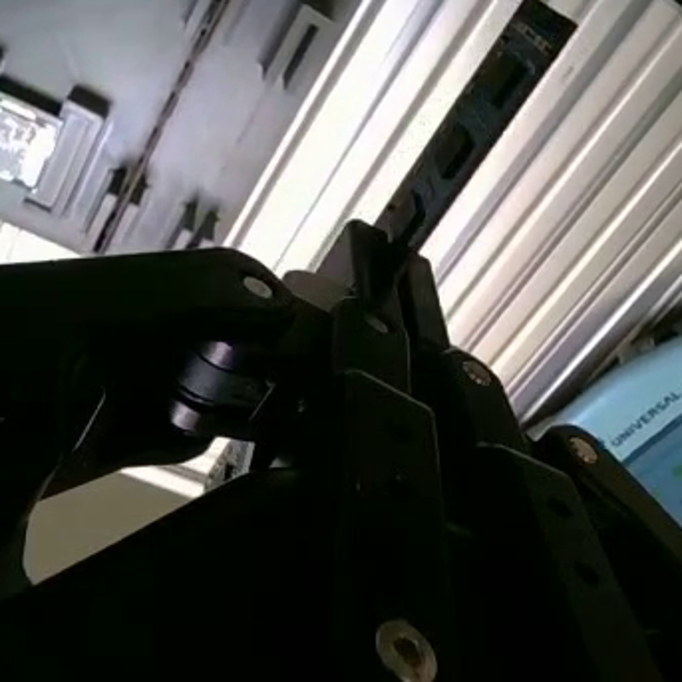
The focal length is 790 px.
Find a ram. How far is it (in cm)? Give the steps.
Position in the image: (482, 118)
Endpoints: (397, 242), (551, 10)
Apparent span = sqrt((551 - 397)^2 + (242 - 10)^2) = 278 px
Real span: about 4.8 cm
Distance from the camera = focal length * real span / apparent span = 790 * 4.8 / 278 = 13.6 cm
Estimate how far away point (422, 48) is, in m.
0.343
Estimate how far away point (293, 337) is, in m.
0.109
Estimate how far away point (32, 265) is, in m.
0.090
